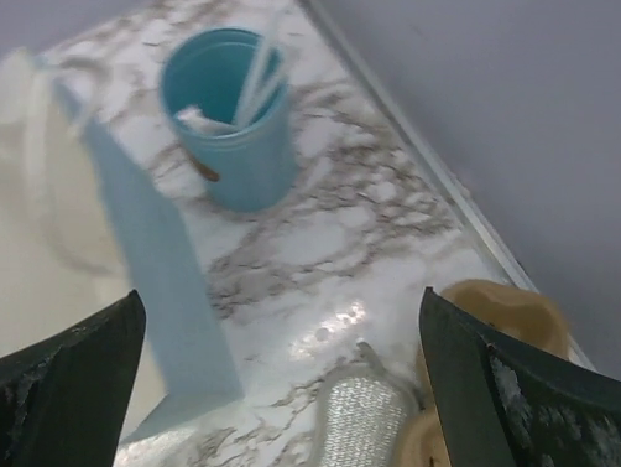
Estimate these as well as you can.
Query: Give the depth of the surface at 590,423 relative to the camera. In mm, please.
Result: ~63 millimeters.
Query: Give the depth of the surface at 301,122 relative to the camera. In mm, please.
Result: ~553 millimeters.
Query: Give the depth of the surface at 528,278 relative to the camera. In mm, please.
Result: ~527 millimeters.
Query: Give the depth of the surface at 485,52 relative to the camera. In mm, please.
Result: ~410 millimeters.
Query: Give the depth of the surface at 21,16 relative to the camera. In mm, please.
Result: ~552 millimeters.
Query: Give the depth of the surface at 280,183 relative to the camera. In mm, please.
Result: ~495 millimeters.
